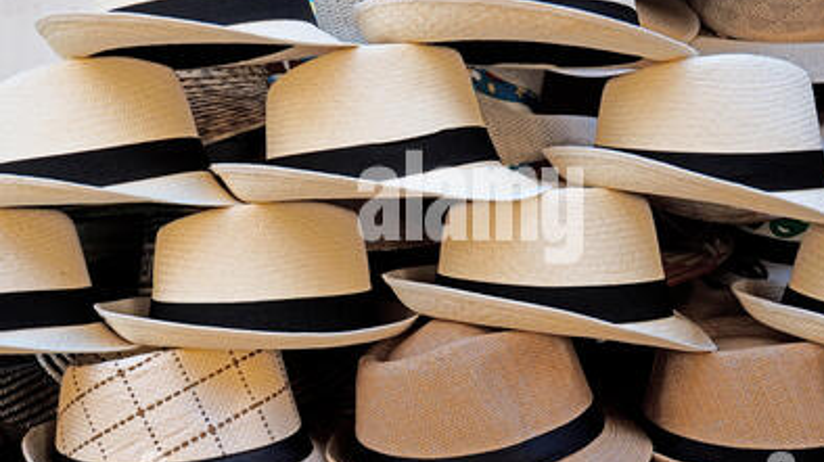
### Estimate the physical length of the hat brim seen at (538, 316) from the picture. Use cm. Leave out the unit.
28

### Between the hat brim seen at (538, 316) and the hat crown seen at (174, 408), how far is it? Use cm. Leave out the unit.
30

